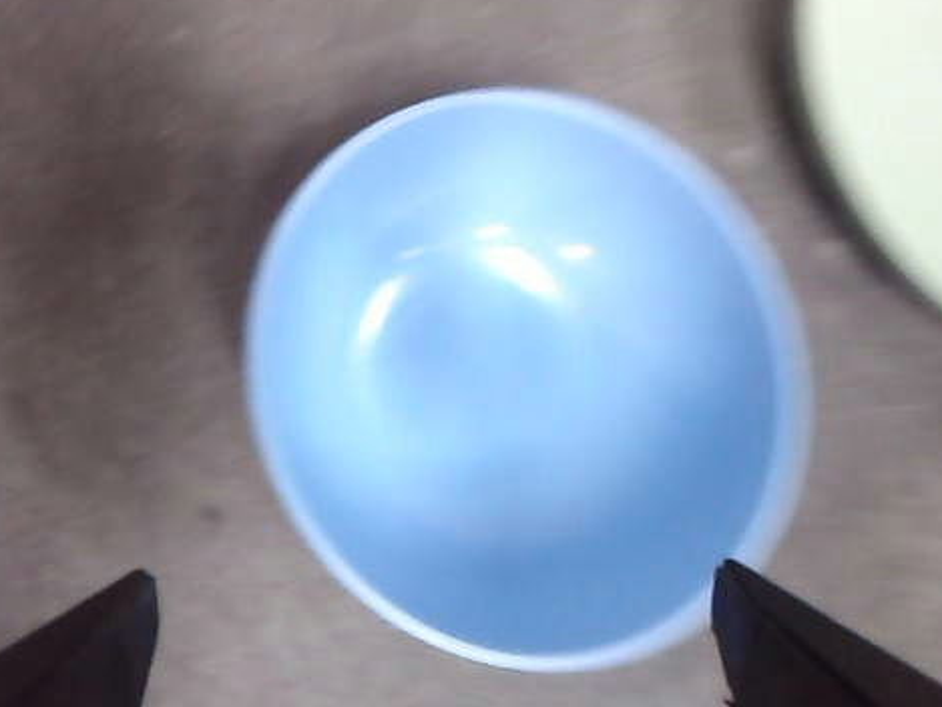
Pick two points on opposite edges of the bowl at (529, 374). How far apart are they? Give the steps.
Physical size: about 13.9 cm
Edges: (529, 91), (529, 671)
Size in the image = 671 - 91 = 580 px
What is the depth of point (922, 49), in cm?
32.7
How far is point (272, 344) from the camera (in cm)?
20.4
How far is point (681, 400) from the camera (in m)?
0.257
